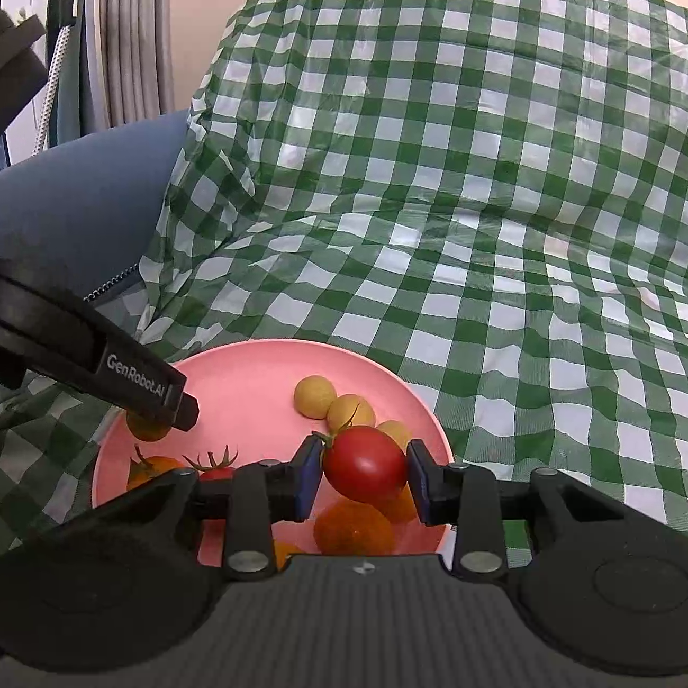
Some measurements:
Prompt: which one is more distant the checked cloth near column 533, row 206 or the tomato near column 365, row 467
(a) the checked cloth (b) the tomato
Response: a

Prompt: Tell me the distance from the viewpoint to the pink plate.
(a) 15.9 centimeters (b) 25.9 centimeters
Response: b

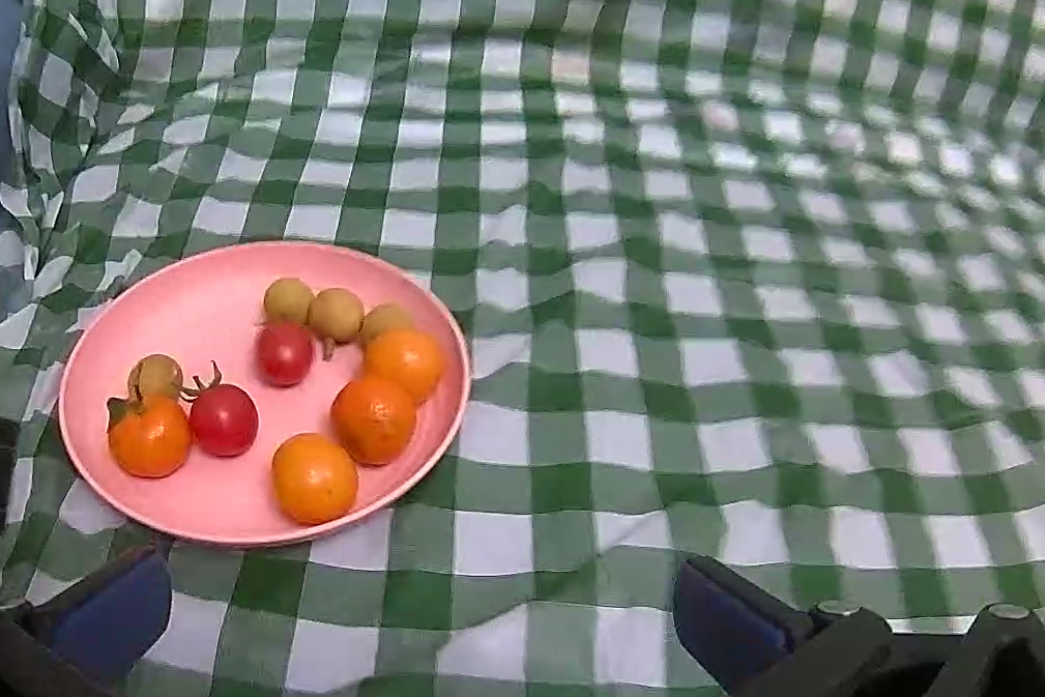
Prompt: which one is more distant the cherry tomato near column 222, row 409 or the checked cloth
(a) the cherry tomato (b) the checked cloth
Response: b

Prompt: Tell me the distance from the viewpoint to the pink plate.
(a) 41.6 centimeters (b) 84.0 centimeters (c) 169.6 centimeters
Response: a

